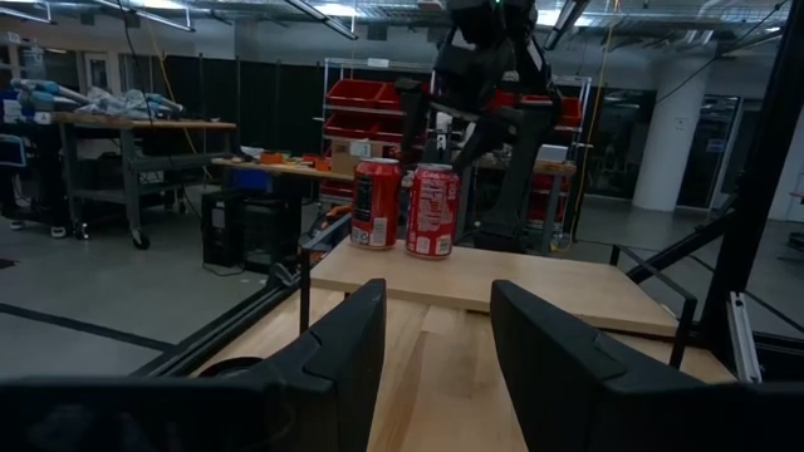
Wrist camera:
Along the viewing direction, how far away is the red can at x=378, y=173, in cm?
It's 54.1 cm away.
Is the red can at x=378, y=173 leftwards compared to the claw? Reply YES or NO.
YES
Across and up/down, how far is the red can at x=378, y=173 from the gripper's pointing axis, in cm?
Move the gripper 4.6 cm to the left and 6.0 cm down.
